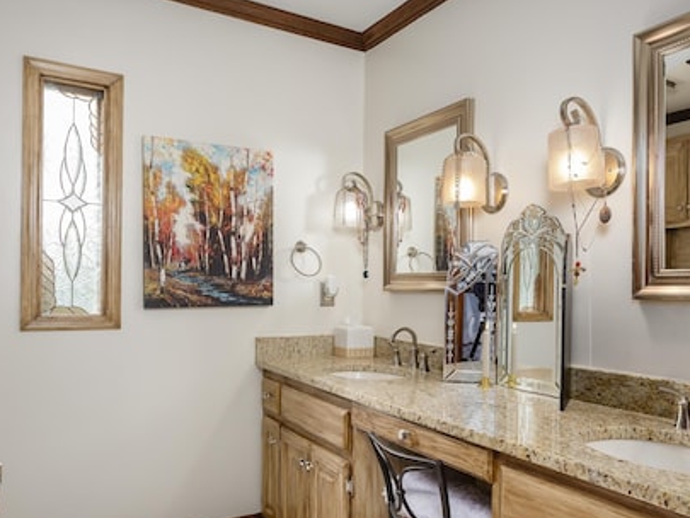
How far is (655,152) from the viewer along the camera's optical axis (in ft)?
6.05

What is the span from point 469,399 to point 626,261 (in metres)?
0.69

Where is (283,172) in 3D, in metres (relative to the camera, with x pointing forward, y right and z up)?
(3.22, -0.32, 0.45)

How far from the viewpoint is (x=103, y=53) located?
2820 millimetres

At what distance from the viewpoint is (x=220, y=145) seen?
120 inches

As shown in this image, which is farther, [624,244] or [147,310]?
[147,310]

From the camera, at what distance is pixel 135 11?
290 centimetres

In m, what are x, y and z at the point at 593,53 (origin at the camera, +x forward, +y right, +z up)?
(2.10, 0.87, 0.71)

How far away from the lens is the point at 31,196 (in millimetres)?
2615

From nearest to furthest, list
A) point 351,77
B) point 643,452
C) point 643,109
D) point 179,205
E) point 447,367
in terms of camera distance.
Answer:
1. point 643,452
2. point 643,109
3. point 447,367
4. point 179,205
5. point 351,77

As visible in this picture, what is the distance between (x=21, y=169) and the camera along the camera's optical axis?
2.61 metres

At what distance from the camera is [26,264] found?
102 inches

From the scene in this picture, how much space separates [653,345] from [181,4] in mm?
2596

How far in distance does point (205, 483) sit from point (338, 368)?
2.99ft

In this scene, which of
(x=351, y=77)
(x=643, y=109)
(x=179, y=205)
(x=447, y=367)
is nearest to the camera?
(x=643, y=109)

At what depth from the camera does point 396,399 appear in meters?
2.03

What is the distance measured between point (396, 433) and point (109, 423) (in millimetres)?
1499

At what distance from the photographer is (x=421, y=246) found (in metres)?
2.92

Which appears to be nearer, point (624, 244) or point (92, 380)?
point (624, 244)

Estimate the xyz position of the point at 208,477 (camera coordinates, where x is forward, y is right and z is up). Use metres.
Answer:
(2.94, -0.68, -1.10)

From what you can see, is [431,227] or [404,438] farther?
[431,227]

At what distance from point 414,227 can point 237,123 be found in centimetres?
105

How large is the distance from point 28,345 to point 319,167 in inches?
66.1
